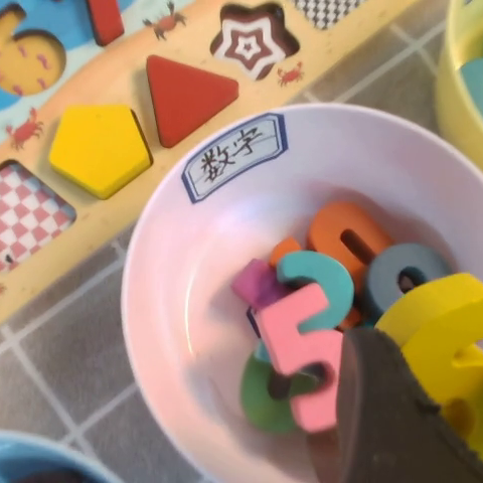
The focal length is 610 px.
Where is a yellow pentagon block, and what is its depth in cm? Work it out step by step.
Position in the image: (100, 148)
Opposite edges: (68, 107), (126, 183)
Size in pixels = √((126 − 68)² + (183 − 107)²) = 96 px
True size ≈ 3.6 cm
Distance from the camera = focal length × true size ÷ size in pixels = 610 × 3.6 ÷ 96 = 22.9 cm
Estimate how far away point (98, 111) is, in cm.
23.0
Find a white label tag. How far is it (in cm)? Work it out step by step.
Position in the image: (236, 156)
Opposite edges: (183, 184), (285, 125)
Size in pixels = √((285 − 183)² + (184 − 125)²) = 118 px
True size ≈ 3.8 cm
Distance from the camera = focal length × true size ÷ size in pixels = 610 × 3.8 ÷ 118 = 19.6 cm
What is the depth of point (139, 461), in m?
0.205
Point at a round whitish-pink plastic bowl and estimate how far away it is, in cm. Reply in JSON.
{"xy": [188, 292], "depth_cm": 22.0}
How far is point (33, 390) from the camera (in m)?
0.211
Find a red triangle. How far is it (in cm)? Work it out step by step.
Position in the image: (186, 96)
Opposite edges: (152, 103), (238, 86)
Size in pixels = √((238 − 152)² + (103 − 86)²) = 88 px
True size ≈ 3.4 cm
Distance from the camera = focal length × true size ÷ size in pixels = 610 × 3.4 ÷ 88 = 23.6 cm
